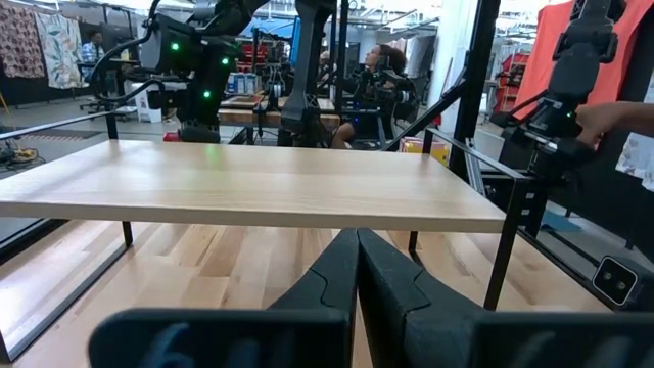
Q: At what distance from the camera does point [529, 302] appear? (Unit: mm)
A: 395
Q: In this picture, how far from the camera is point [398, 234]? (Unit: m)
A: 0.54
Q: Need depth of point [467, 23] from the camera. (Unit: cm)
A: 407
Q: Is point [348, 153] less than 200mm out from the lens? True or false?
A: False
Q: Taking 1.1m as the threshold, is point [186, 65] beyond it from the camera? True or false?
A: False
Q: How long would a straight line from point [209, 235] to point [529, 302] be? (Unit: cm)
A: 44
